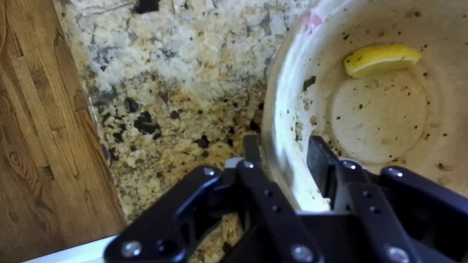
From one end to the other, the lemon wedge at column 382, row 60 is roughly 56 mm.
The true width of the lemon wedge at column 382, row 60 is 22 mm.
